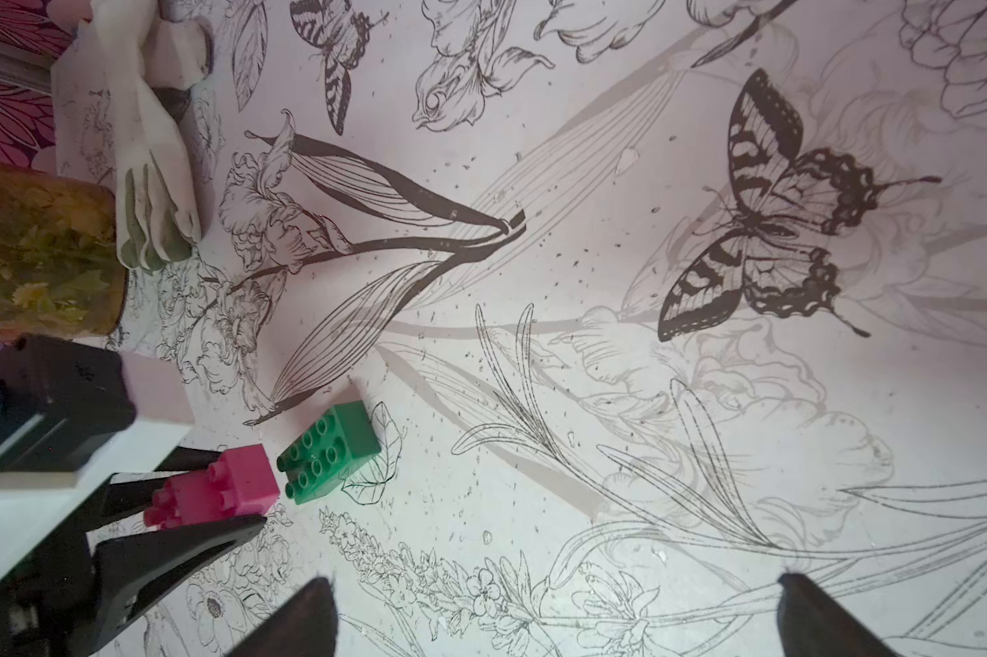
Input: For alignment with the green lego brick near (335, 445), is a rightward move of the end effector required? Write 1 for yes and 0 for no.
Output: 0
Input: Quick check: fingertips to the green lego brick near (335, 445), along the approach axis, how far?
Output: About 5.4 in.
